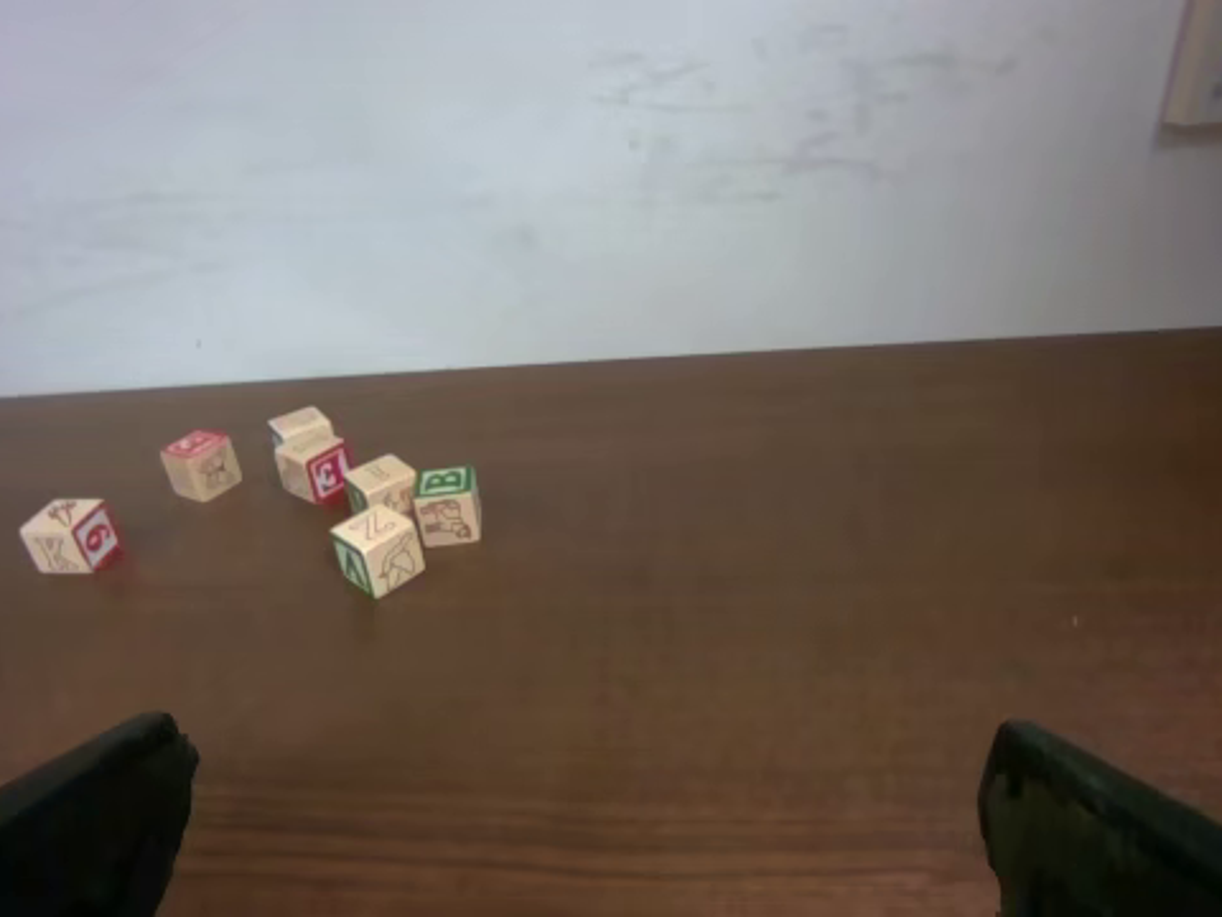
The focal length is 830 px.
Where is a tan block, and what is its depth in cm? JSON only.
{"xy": [375, 536], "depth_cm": 39.3}
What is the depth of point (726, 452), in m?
0.49
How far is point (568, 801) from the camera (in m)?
0.29
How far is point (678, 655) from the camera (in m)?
0.35
